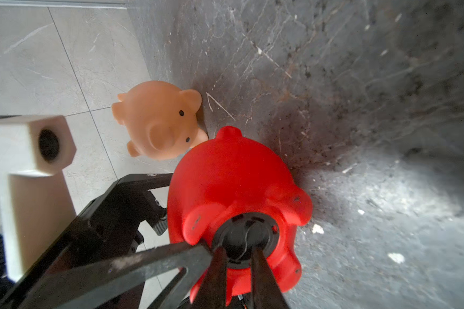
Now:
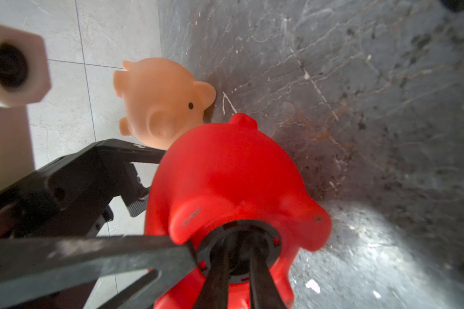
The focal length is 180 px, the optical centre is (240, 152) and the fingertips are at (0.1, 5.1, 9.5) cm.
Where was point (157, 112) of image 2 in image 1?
[154, 127]
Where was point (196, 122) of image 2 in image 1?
[191, 126]
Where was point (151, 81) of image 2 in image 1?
[143, 103]
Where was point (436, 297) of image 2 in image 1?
[398, 191]
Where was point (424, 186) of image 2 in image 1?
[362, 103]
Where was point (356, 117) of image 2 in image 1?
[302, 69]
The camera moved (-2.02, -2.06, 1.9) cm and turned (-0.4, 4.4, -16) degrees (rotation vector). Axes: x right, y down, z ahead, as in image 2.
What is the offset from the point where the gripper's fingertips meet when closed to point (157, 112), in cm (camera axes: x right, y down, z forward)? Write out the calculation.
Same point in image 1: (154, 127)
Lens distortion: small, but non-square pixels can throw off triangulation
Estimated depth ≈ 19.1 cm
Right of the camera ≈ -8.8 cm
Down from the camera ≈ -3.9 cm
From the fingertips = (right, down, depth) − fingertips = (-8.8, -3.9, 19.1) − (0.1, 5.1, 9.5) = (-8.9, -9.0, 9.6) cm
Would the fingertips close on that exact spot? no
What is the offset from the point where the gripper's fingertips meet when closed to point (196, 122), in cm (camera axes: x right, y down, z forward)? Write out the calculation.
Same point in image 1: (191, 126)
Lens distortion: small
Without the rotation = (191, 126) rotated by (0.4, -4.4, 16) degrees = (185, 109)
Disparity in y = 109 − 122 = -13 px
Pixels from centre = 109 − 152 = -43 px
Depth = (focal length × move down − pixels from centre × move ahead) / disparity = (180 × (-2.06) − (-43) × 1.9) / (-13) = (-370.8 − (-81.7)) / (-13) = -289.1 / (-13) = 22.2 cm
Right of the camera ≈ -5.4 cm
Down from the camera ≈ -3.5 cm
From the fingertips = (right, down, depth) − fingertips = (-5.4, -3.5, 22.2) − (0.1, 5.1, 9.5) = (-5.5, -8.6, 12.7) cm
Would the fingertips close on that exact spot? no
